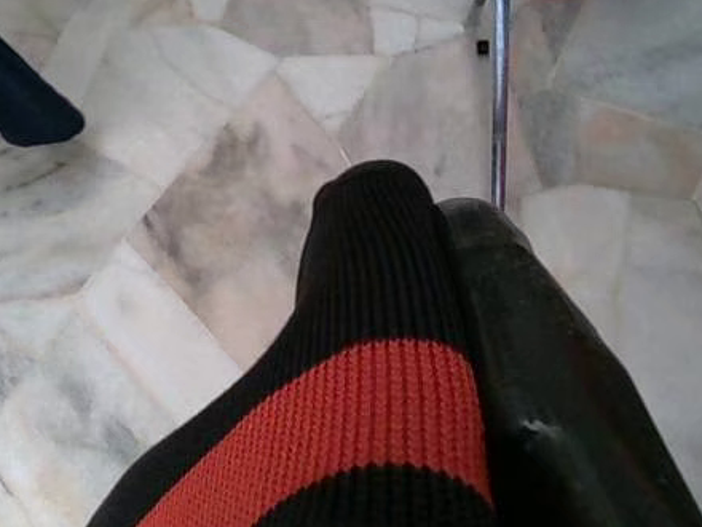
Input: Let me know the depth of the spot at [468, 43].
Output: About 102.9 centimetres
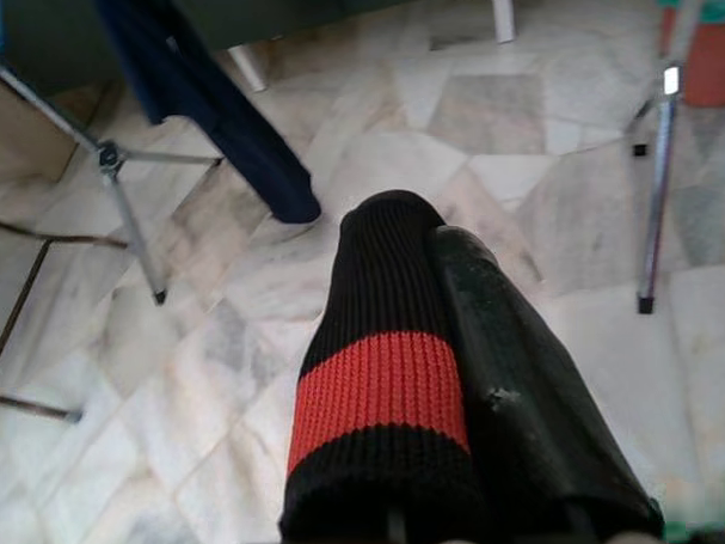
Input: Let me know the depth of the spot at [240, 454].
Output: About 95.1 centimetres
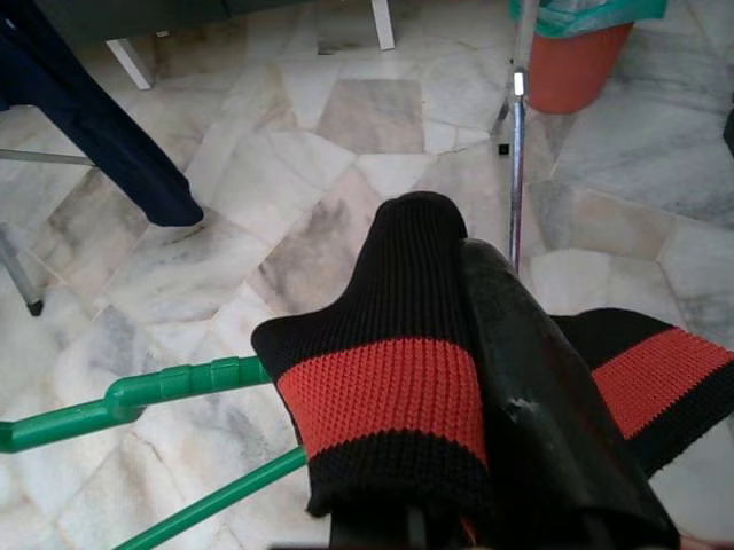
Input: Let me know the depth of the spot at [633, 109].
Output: About 101.8 centimetres
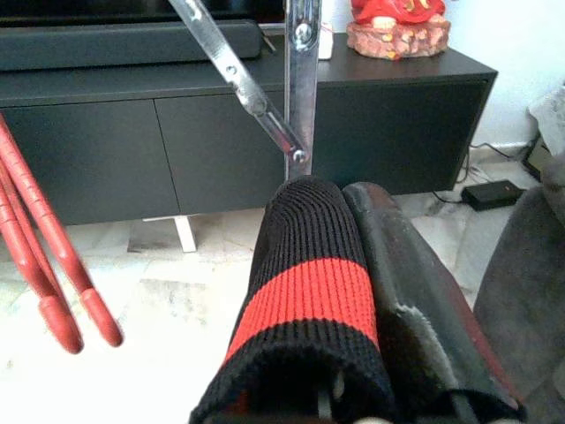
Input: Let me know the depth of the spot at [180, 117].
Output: About 76.1 centimetres
